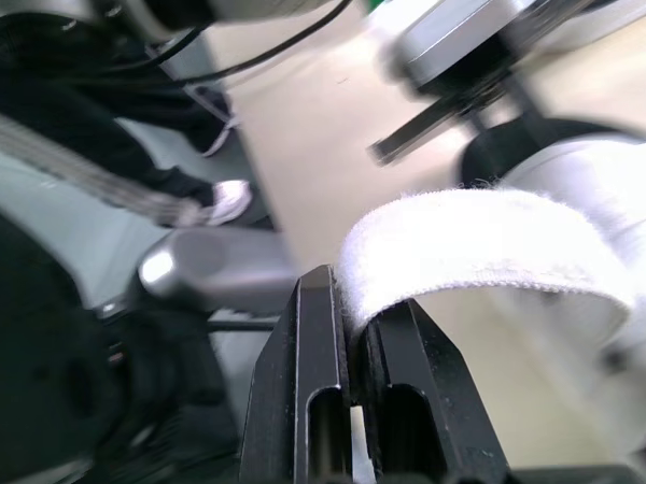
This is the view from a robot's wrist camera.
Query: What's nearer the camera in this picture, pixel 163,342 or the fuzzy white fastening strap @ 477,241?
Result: the fuzzy white fastening strap @ 477,241
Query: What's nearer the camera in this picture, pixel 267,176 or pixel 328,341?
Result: pixel 328,341
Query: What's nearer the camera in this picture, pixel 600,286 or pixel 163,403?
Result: pixel 600,286
